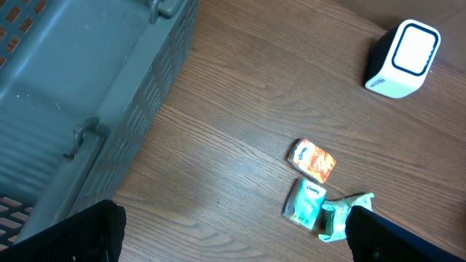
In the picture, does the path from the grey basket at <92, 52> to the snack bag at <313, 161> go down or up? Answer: Down
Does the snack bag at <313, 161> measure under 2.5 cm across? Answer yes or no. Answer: No
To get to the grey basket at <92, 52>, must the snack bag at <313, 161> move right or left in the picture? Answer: Left
